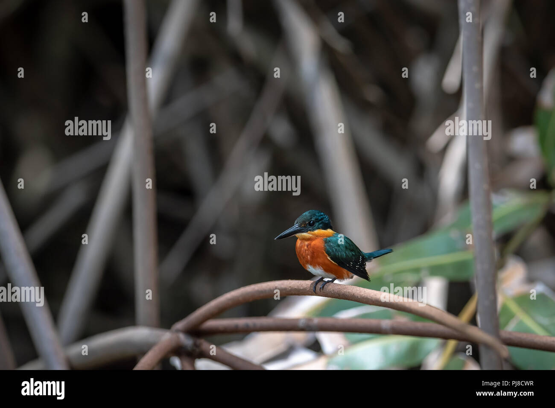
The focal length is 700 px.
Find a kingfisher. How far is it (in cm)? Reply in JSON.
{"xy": [327, 249], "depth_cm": 64.3}
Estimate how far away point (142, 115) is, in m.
0.800
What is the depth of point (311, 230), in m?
0.650
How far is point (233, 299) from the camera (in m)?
0.657
